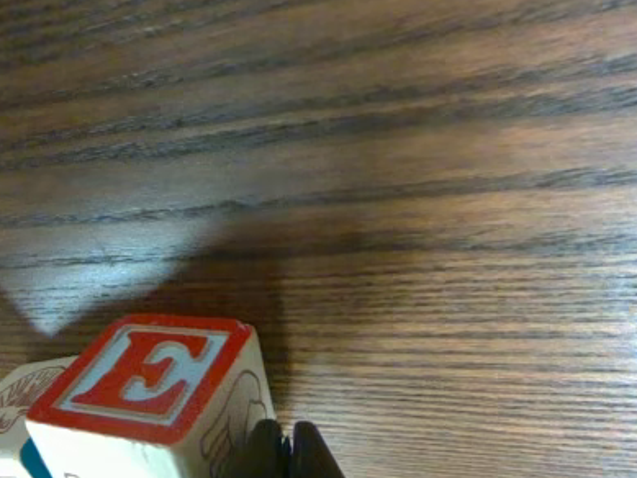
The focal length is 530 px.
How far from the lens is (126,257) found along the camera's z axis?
0.098 m

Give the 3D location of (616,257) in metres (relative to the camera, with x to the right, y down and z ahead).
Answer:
(0.040, 0.003, 0.074)

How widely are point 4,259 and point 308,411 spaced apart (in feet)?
0.234

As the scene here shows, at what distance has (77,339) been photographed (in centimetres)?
11.4

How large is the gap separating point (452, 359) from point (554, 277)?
2.2 centimetres

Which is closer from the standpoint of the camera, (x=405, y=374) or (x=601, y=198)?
(x=601, y=198)

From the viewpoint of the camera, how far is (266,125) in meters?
0.078

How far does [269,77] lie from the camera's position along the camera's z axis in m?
0.075

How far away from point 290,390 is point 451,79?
0.064 metres

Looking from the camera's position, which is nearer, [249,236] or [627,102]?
[627,102]

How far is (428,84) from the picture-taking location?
0.228 ft

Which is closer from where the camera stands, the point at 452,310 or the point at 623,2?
the point at 623,2

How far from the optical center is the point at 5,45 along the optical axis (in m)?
0.084

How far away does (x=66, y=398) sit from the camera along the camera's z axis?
0.082 metres

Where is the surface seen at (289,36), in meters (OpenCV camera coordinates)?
(-0.004, -0.027, 0.071)

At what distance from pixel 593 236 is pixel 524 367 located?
2.5 centimetres

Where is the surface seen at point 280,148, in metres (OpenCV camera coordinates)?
(-0.006, -0.013, 0.079)

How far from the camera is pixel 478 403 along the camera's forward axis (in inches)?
3.61

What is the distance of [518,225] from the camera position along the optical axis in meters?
0.075

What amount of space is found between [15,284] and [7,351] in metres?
0.024

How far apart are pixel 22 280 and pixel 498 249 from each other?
9.5cm
